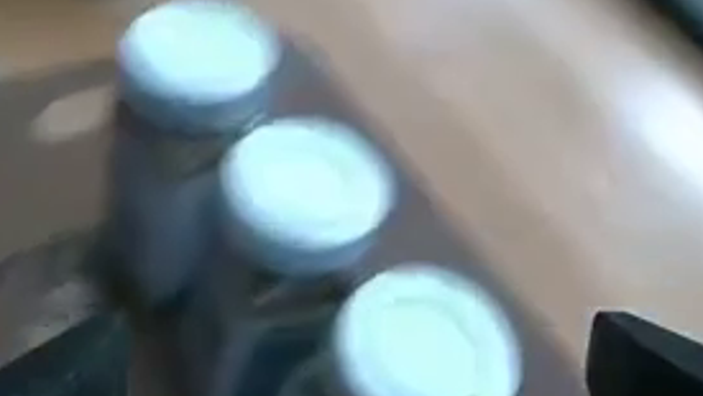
**Question:** Along the viewing direction, how far away is pixel (x=471, y=187)? Measure in centimeters.
**Answer:** 40.8

**Question:** Along the viewing direction, how far away is pixel (x=154, y=185)? Measure in centimeters.
**Answer:** 26.0

**Question:** Along the viewing direction, how far away is pixel (x=642, y=29)? Measure in centimeters.
**Answer:** 54.4

**Question:** Along the viewing direction, how far away is pixel (x=333, y=220)? Measure in centimeters.
**Answer:** 22.0

**Question:** Along the viewing direction, how far away is pixel (x=428, y=100)? Measure in centimeters.
**Answer:** 44.3

**Question:** Along the viewing direction, how far away is pixel (x=553, y=215)? Measure in centimeters.
**Answer:** 41.0

